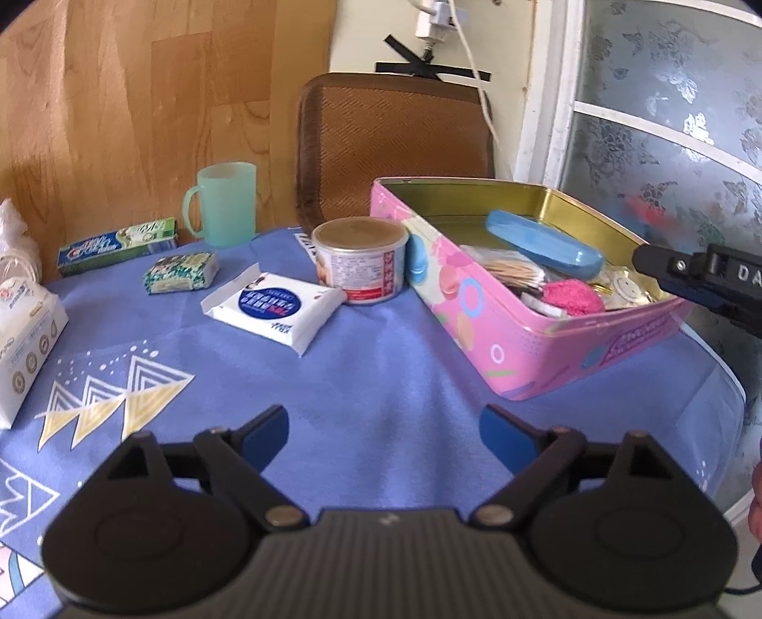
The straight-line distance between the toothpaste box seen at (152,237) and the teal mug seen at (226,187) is thirteen centimetres.
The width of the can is eight centimetres.
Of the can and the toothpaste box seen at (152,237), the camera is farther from the toothpaste box.
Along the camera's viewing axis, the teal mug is thirty-seven centimetres out.
